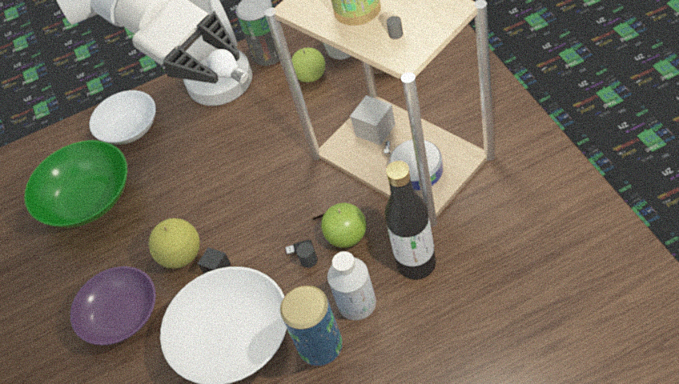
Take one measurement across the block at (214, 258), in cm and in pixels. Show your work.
Physical span ≈ 4.6 cm
Endpoints: (197, 263), (226, 255)
Span in the image = √((226 - 197)² + (263 - 255)²) = 30 px
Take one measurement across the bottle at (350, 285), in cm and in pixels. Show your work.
Physical span ≈ 5.5 cm
Endpoints: (332, 292), (369, 279)
Span in the image = √((369 - 332)² + (292 - 279)²) = 39 px
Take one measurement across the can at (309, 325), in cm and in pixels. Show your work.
Physical span ≈ 6.1 cm
Endpoints: (291, 335), (332, 315)
Span in the image = √((332 - 291)² + (335 - 315)²) = 46 px
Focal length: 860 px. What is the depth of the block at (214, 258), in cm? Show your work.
Distance = focal length × physical span / span in the image = 860 × 4.6 / 30 = 131.9 cm
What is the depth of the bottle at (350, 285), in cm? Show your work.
Distance = focal length × physical span / span in the image = 860 × 5.5 / 39 = 121.3 cm
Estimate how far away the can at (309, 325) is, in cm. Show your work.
Distance = focal length × physical span / span in the image = 860 × 6.1 / 46 = 114.0 cm
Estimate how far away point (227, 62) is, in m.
1.09
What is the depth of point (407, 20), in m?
1.15
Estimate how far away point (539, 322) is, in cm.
120.5
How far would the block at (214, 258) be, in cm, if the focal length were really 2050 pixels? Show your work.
Distance = focal length × physical span / span in the image = 2050 × 4.6 / 30 = 314.3 cm
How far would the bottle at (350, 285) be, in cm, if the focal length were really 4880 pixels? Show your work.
Distance = focal length × physical span / span in the image = 4880 × 5.5 / 39 = 688.2 cm
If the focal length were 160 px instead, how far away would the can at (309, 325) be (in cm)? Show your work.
Distance = focal length × physical span / span in the image = 160 × 6.1 / 46 = 21.2 cm
